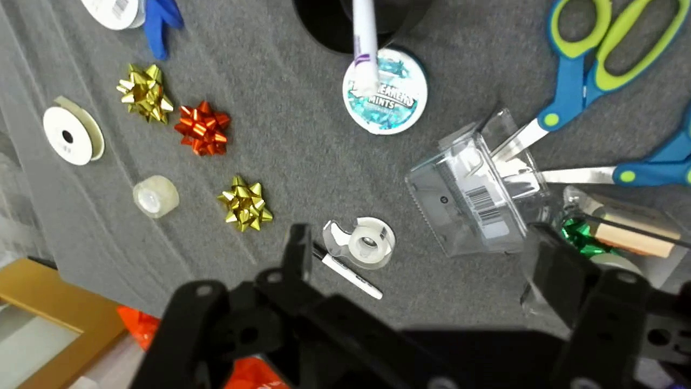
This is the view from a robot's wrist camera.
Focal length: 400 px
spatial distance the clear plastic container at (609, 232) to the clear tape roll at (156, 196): 0.490 m
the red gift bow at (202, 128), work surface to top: 0.016 m
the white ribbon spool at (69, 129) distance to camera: 0.552 m
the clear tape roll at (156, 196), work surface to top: 0.033 m
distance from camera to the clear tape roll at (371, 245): 0.446 m
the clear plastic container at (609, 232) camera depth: 0.302 m
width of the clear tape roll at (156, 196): 0.054 m
